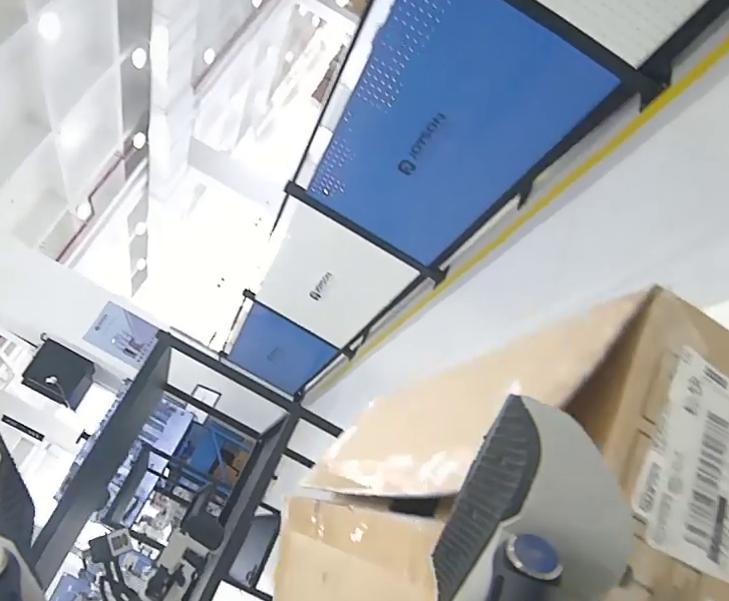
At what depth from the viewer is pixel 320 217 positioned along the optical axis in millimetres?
3120

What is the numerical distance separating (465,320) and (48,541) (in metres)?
2.231

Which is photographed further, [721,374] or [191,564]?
[191,564]

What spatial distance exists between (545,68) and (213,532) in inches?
91.63

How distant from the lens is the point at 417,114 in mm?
2574

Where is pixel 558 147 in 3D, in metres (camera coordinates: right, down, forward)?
(0.879, -0.688, 2.576)

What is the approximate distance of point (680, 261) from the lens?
1.540 meters

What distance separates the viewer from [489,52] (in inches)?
90.47

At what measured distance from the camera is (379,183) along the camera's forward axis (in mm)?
2934

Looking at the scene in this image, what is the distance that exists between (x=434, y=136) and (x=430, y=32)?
49.3 cm

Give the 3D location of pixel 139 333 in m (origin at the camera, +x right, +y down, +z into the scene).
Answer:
(-1.859, 0.286, 3.739)

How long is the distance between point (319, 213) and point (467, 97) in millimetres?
1059

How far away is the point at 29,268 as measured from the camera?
3.765 meters

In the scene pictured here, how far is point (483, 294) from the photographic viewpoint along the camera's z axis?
2683mm

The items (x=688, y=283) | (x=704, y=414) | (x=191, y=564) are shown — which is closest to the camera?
(x=704, y=414)

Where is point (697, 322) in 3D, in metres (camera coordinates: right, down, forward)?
(0.141, 0.011, 0.235)

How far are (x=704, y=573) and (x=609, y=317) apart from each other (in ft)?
0.359

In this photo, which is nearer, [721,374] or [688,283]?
[721,374]

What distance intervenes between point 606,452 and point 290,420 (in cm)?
87.6

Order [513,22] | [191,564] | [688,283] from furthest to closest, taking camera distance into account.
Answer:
[513,22] → [688,283] → [191,564]

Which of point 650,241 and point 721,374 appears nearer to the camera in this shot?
point 721,374

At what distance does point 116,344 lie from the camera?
3664 mm

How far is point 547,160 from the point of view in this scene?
265.2 cm
